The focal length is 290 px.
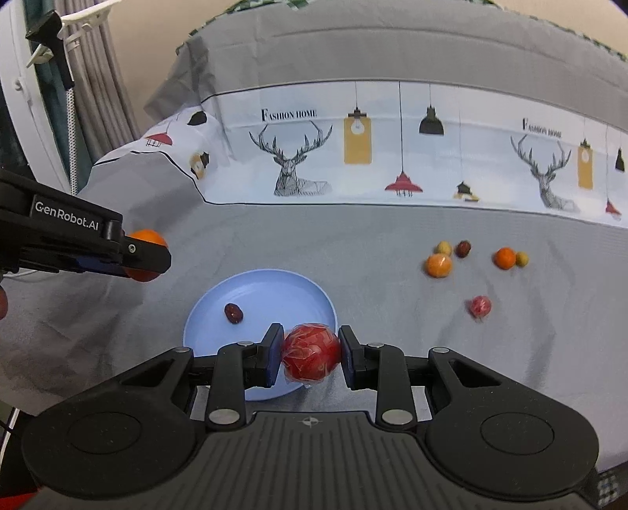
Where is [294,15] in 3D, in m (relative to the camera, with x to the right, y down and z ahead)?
(-0.040, -0.563, 0.491)

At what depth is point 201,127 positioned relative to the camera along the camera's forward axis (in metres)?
0.617

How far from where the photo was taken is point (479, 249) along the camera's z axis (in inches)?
17.41

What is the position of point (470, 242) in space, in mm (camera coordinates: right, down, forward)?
(275, -36, 456)

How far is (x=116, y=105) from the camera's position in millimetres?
777

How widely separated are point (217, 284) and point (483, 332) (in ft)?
1.306

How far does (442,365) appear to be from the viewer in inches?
3.15

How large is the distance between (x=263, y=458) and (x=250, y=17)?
0.788 m

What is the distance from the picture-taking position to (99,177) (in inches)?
17.92

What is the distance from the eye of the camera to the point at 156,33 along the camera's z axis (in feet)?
2.135

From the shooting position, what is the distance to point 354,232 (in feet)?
1.658

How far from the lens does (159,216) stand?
1.574 feet

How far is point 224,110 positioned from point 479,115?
595 mm

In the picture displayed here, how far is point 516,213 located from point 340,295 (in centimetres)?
41.8

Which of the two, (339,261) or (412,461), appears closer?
(412,461)

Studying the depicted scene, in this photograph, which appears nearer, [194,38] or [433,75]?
[433,75]

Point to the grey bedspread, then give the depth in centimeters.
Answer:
(353,243), 48.5 centimeters

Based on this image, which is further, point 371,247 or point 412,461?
point 371,247
